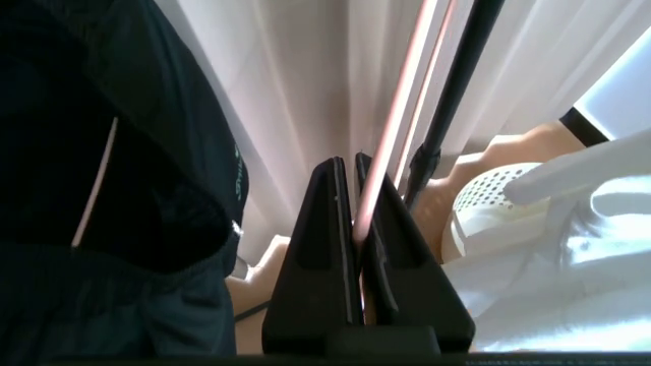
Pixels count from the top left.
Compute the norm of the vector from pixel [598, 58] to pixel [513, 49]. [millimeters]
501 millimeters
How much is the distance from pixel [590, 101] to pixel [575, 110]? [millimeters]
73 millimeters
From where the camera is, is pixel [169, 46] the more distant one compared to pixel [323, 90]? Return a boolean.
false
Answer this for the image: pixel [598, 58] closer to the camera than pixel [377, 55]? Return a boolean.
false
